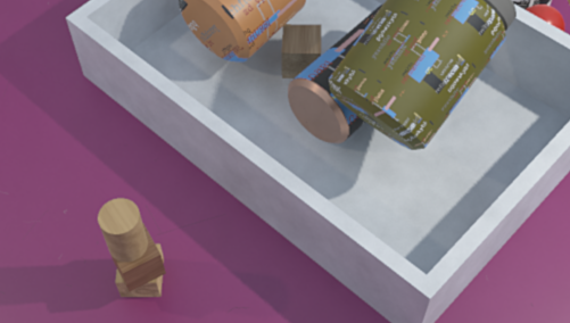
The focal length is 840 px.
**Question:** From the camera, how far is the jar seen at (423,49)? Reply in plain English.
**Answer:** The depth at the jar seen at (423,49) is 58.7 cm.

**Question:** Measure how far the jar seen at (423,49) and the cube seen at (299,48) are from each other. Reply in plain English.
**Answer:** As the crow flies, the jar seen at (423,49) to the cube seen at (299,48) is 16.8 cm.

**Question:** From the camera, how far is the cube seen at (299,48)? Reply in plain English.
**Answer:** The estimated depth of the cube seen at (299,48) from the camera is 73.1 cm.

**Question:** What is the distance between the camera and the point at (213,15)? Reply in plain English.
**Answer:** The photo places the point at (213,15) at a depth of 68.8 cm.

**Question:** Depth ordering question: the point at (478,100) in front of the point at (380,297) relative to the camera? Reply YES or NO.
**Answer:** NO

